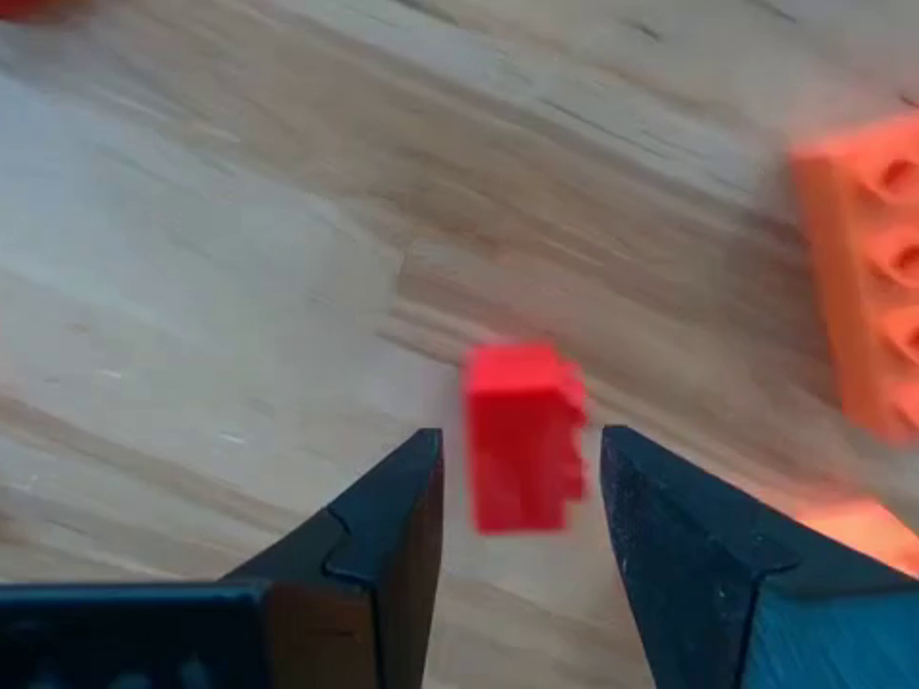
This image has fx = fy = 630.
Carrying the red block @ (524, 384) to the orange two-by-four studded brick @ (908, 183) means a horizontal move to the right in the frame.
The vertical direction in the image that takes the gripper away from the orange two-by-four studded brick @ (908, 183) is down.
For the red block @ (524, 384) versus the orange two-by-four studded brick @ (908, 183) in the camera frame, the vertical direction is down.
